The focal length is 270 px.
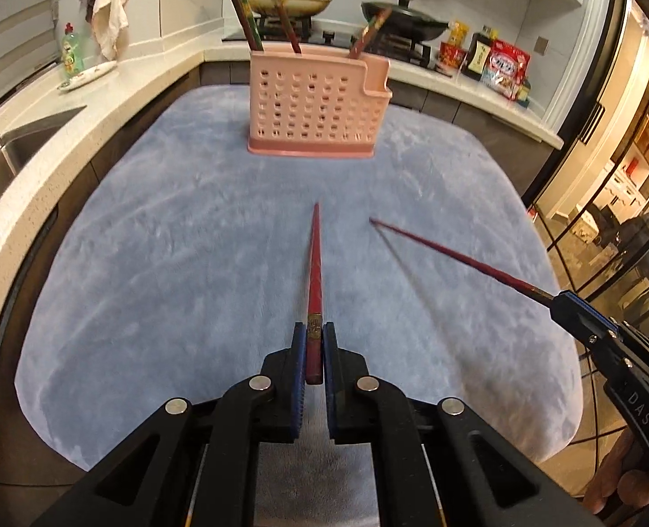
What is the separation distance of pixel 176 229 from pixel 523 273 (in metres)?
0.44

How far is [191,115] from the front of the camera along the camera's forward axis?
390 mm

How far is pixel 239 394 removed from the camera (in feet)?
0.24

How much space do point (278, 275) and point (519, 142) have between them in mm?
1026

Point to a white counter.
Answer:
(46, 148)

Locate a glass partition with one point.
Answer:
(617, 192)

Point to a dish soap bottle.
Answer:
[71, 50]

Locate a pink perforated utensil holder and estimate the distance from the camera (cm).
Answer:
(314, 103), 29.3 cm

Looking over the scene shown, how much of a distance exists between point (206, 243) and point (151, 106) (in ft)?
1.33

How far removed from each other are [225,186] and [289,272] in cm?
13.7

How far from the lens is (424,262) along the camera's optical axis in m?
0.29

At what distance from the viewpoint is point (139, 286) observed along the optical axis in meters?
0.21

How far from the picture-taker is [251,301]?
8.96 inches

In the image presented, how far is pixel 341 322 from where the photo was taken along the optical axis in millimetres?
233

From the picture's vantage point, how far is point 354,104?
0.998 ft

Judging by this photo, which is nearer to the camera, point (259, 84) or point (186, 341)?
point (186, 341)

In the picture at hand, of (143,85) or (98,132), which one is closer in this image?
(98,132)

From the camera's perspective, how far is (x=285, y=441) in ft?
0.22

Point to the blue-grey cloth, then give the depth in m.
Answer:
(158, 259), 0.230 m

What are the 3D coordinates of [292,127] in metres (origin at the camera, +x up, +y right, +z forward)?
(0.175, -0.040, 0.321)

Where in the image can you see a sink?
(10, 152)

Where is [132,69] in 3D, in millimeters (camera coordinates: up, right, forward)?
(489, -481, 429)

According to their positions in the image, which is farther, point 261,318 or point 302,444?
point 261,318
